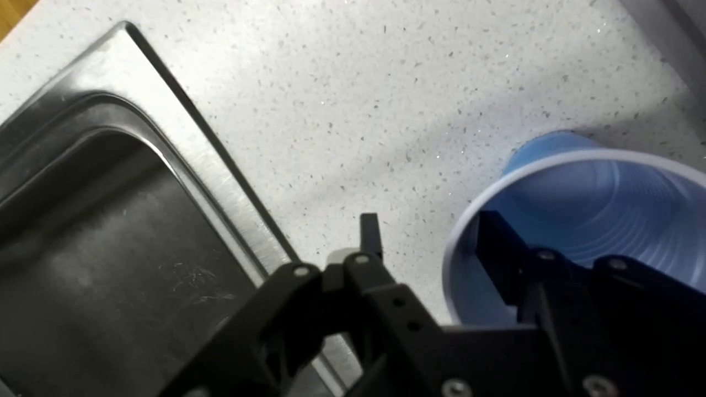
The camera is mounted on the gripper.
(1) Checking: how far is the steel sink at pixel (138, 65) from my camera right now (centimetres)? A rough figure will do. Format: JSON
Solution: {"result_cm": 25}
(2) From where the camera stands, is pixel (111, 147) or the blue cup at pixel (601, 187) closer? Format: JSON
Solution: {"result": "blue cup at pixel (601, 187)"}
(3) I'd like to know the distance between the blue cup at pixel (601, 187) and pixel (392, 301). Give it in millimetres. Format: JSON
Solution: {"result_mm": 179}
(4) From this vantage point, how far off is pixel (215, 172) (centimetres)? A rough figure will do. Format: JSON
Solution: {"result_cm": 27}
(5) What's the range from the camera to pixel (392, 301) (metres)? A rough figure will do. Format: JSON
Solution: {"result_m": 0.10}
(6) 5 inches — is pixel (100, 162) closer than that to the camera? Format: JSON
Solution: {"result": false}
